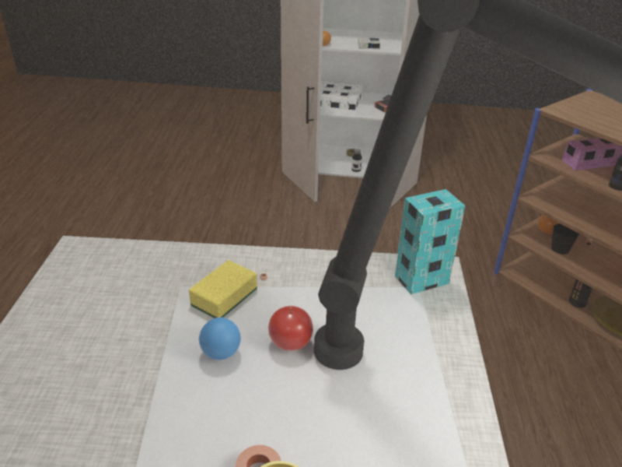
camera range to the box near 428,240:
1027 millimeters
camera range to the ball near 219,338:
907 millimeters
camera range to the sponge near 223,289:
1029 millimeters
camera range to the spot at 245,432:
836 millimeters
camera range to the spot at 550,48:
587 millimeters
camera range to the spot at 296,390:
900 millimeters
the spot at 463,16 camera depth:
600 millimeters
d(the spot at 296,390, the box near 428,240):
346 millimeters
